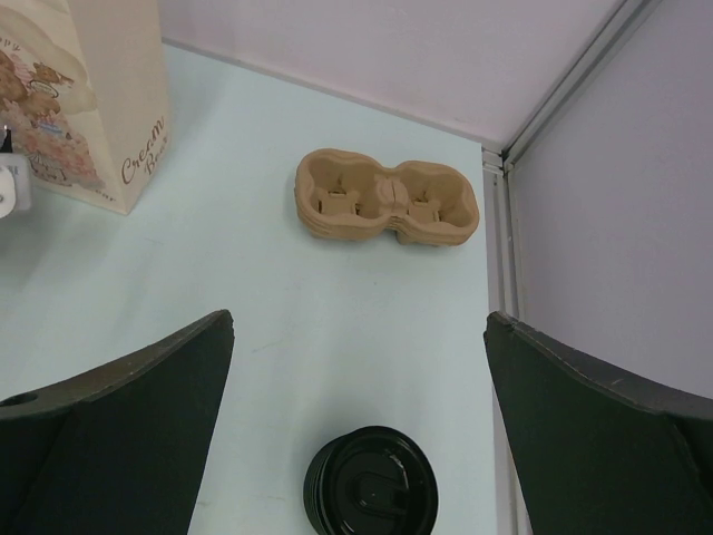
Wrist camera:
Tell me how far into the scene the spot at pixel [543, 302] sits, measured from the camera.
about 56.0 centimeters

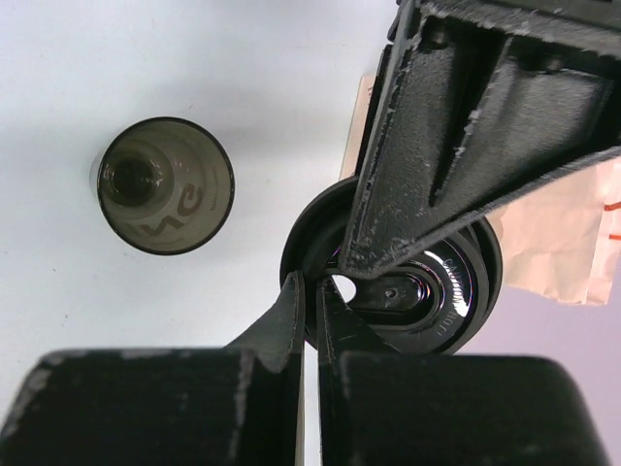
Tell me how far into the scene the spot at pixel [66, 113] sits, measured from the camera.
about 27.3 centimeters

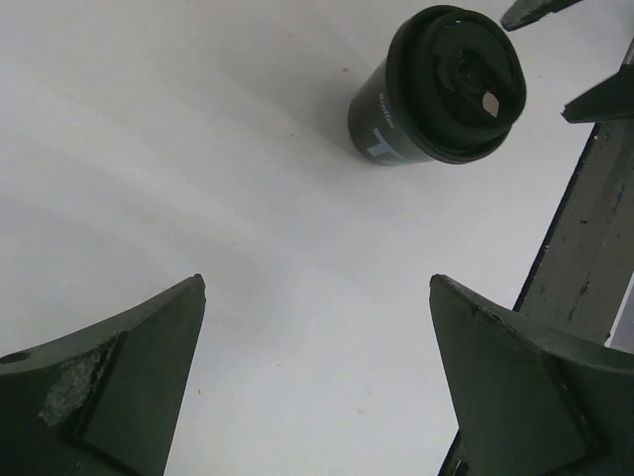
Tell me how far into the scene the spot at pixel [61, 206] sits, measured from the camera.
about 23.1 centimeters

